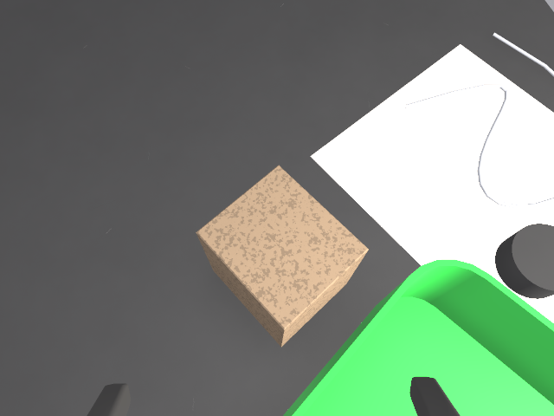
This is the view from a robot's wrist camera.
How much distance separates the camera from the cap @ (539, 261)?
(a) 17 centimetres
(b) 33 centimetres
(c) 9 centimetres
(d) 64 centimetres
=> (b) 33 centimetres
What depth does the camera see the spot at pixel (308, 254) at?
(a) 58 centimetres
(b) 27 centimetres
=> (b) 27 centimetres
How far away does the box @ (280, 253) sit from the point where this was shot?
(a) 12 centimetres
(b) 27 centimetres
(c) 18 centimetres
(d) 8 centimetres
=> (b) 27 centimetres
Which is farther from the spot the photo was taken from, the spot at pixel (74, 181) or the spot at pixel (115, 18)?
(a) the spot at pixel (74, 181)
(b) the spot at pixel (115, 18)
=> (b) the spot at pixel (115, 18)
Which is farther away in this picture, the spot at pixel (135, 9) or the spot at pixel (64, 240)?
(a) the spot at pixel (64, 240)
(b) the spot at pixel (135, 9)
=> (b) the spot at pixel (135, 9)
